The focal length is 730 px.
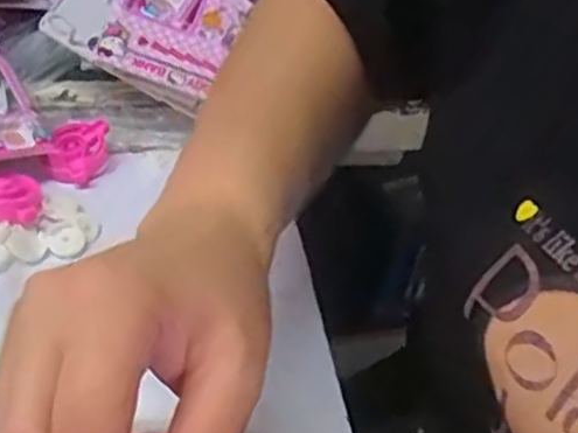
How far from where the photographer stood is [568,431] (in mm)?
217

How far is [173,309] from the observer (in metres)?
0.201

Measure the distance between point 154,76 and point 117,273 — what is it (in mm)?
324

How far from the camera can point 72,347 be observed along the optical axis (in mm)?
186

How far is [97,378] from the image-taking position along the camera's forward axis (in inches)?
7.09

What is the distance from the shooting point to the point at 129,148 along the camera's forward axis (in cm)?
52.0

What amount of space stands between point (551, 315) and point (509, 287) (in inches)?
0.67

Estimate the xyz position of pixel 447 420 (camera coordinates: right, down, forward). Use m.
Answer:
(0.077, 0.103, 0.369)

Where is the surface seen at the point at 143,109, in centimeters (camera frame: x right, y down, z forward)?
(-11.0, -7.8, 54.7)

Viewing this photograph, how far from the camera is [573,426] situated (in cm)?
21.6

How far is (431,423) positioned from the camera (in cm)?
37.6

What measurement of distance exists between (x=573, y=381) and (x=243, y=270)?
0.332 ft

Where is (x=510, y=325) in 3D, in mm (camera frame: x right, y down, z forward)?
(65, 34, 234)

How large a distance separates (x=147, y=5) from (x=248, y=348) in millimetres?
372

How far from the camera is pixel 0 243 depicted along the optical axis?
0.430 metres

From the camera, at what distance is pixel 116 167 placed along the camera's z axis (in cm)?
50.5
